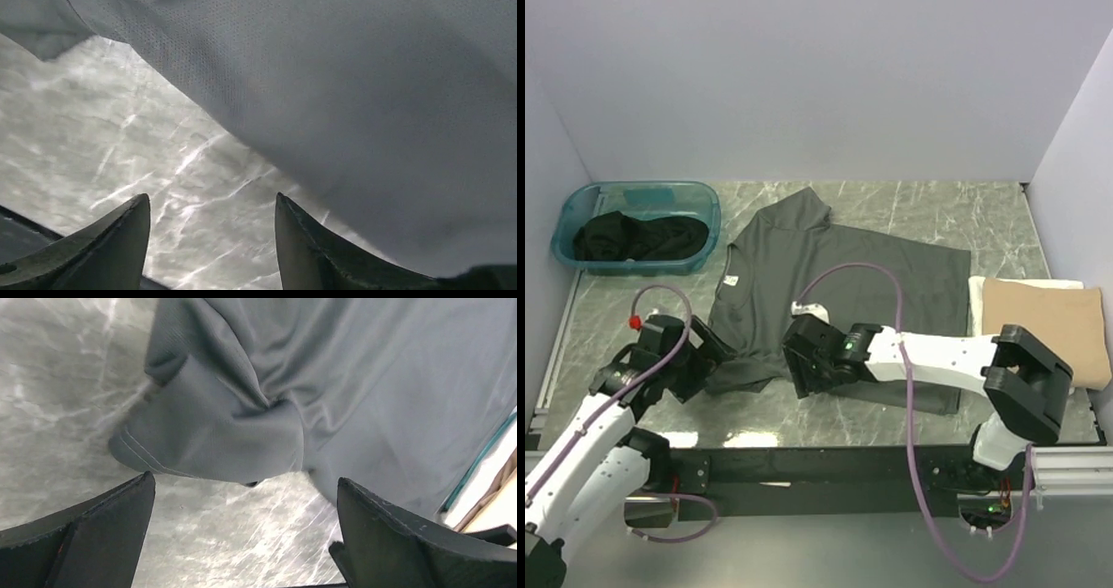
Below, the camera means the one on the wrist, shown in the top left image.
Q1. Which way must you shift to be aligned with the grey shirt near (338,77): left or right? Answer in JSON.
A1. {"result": "right"}

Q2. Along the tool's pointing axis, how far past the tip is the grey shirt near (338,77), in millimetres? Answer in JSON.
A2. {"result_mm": 48}

